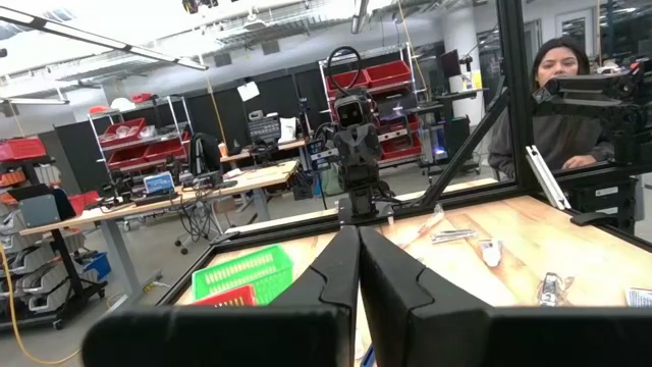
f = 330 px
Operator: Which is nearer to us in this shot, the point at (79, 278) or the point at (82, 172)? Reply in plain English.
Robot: The point at (79, 278), I think.
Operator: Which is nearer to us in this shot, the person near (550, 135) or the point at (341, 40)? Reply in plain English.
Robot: The person near (550, 135), I think.
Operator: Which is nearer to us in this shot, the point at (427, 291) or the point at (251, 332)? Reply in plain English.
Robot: The point at (251, 332), I think.
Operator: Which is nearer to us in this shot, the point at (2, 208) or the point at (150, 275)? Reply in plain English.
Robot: The point at (2, 208), I think.
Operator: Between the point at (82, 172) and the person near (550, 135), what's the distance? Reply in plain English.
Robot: Roughly 552cm.
